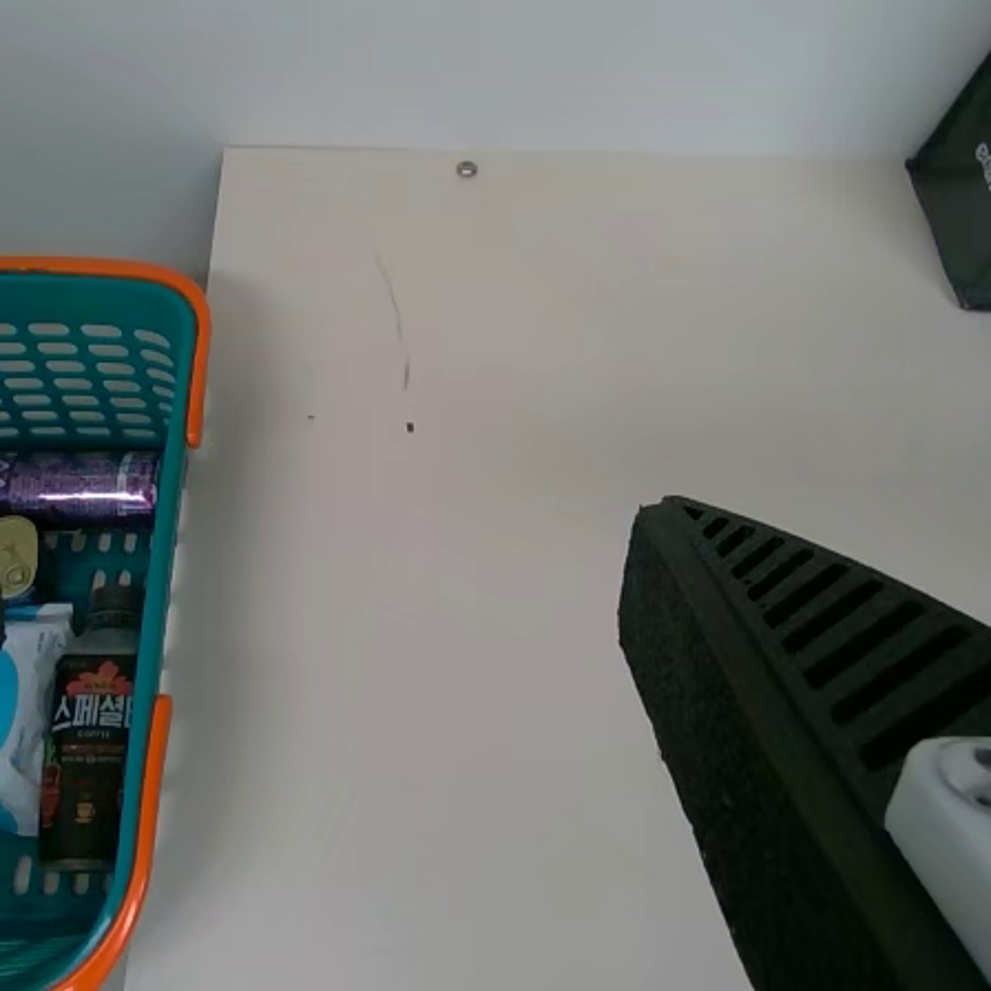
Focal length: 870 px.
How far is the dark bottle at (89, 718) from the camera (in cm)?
50.5
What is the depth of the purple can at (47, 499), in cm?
59.6
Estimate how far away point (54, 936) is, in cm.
47.6
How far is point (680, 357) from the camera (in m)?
0.532
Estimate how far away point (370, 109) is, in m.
0.584
